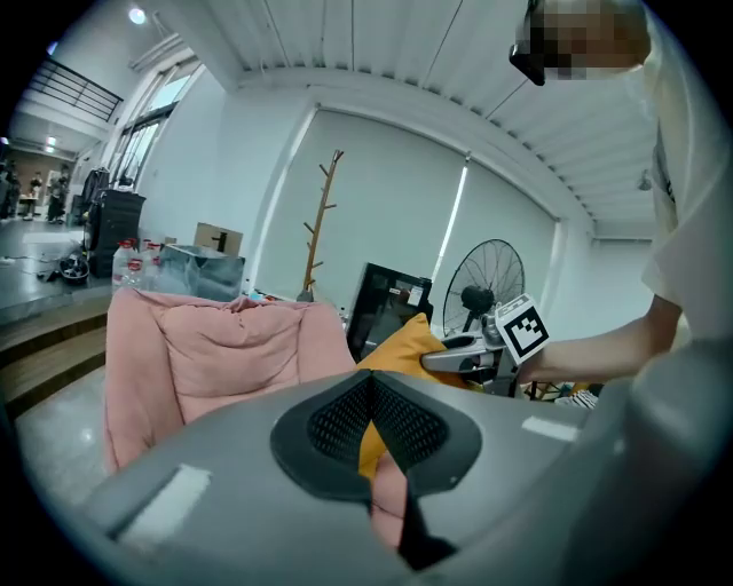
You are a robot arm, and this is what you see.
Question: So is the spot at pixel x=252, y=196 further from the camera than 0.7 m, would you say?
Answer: yes

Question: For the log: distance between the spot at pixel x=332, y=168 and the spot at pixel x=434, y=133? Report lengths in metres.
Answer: Roughly 1.30 m in a straight line.

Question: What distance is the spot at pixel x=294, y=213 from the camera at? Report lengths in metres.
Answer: About 1.46 m.

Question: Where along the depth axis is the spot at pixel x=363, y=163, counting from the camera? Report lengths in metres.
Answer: Its depth is about 1.43 m.

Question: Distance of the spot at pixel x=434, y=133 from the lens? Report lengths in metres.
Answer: 1.36 m or so.

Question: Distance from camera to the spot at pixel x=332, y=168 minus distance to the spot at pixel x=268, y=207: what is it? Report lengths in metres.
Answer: My estimate is -0.41 m.

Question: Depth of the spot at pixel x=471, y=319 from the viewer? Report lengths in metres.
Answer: 1.05 m from the camera.

